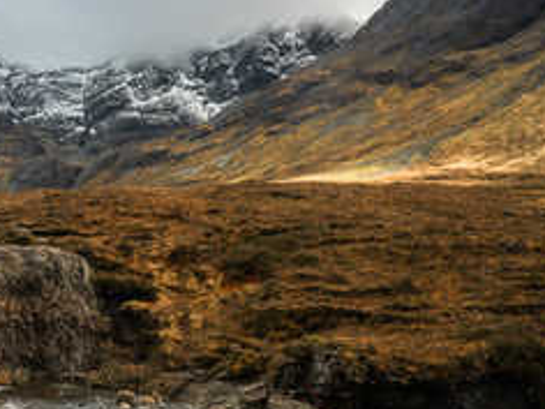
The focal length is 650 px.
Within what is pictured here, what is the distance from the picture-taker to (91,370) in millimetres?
35302

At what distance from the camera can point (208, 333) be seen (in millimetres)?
37362

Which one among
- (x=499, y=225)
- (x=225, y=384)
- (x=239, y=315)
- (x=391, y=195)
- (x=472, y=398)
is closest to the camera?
(x=472, y=398)

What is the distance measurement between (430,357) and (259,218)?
109ft

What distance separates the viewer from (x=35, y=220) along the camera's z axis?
58695mm

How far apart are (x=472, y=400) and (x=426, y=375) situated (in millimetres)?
1776

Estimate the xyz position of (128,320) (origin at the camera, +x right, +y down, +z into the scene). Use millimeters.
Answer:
(-9059, 7297, 39756)

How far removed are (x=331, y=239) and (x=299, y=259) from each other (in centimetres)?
511

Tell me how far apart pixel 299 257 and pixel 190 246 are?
8732 mm

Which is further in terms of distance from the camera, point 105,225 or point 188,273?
point 105,225

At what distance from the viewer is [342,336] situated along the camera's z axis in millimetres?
31993

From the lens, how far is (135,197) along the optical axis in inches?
2873

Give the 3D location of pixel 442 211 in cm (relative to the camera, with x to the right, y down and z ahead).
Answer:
(1451, 96, 6341)

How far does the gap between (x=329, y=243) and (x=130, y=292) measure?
625 inches

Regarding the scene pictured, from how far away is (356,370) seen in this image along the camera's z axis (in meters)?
27.0

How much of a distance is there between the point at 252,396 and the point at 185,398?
12.4 ft

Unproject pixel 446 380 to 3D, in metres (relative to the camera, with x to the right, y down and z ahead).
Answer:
(6.40, 6.77, 26.25)

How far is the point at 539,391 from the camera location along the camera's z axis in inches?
1018

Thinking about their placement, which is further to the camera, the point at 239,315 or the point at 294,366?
the point at 239,315

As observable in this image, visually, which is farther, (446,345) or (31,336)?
(31,336)

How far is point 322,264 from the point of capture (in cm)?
4588

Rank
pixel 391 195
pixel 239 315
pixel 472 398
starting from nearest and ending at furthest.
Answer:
pixel 472 398 < pixel 239 315 < pixel 391 195

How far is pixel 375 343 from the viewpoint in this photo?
29.4 metres
